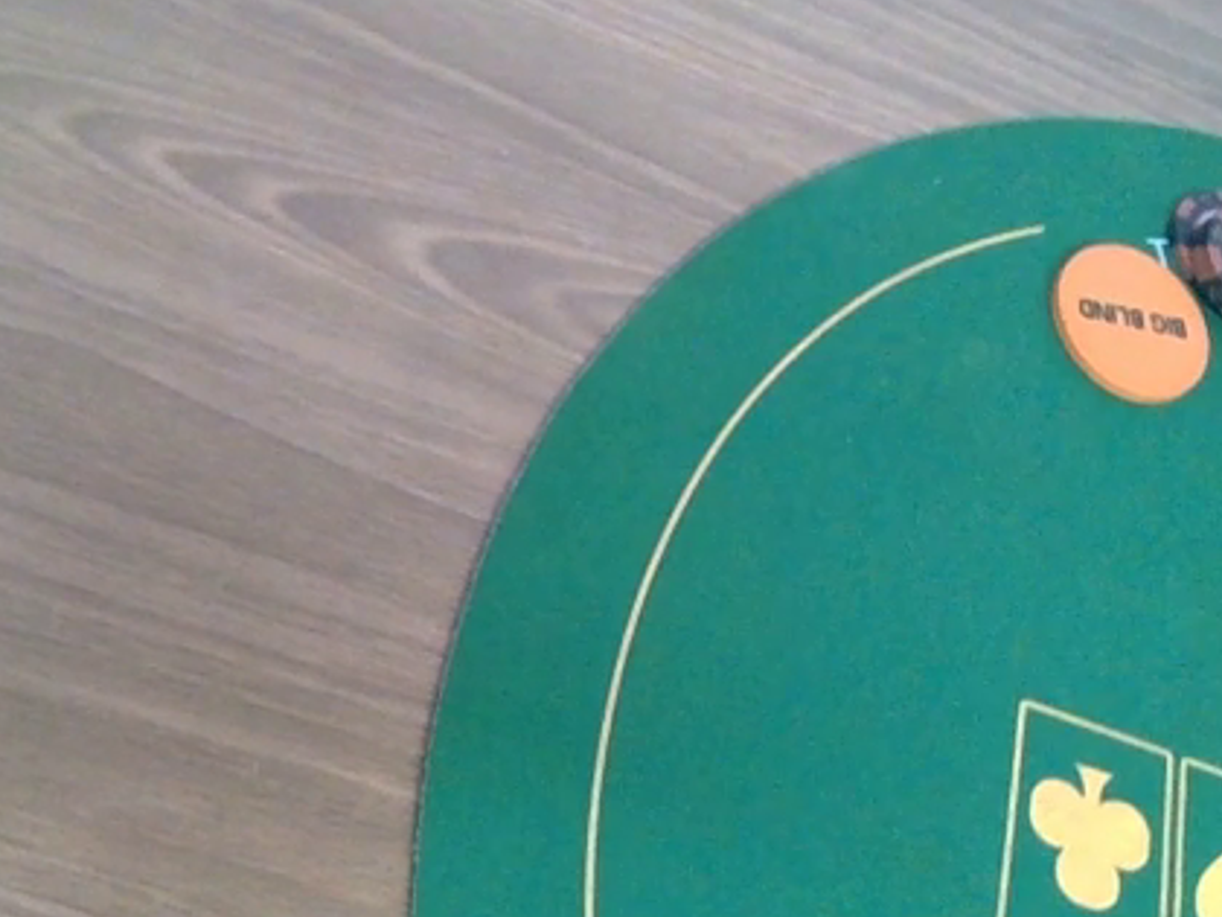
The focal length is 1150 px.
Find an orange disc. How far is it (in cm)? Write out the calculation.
Pixel: (1133, 324)
Endpoints: (1068, 261), (1194, 386)
Size in pixels = sqrt((1194 - 1068)^2 + (386 - 261)^2) = 177 px
Real size ≈ 4.9 cm
Distance = focal length * real size / size in pixels = 1150 * 4.9 / 177 = 31.8 cm
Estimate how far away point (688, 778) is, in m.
0.247
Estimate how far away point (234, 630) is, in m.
0.236
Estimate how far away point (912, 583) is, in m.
0.275
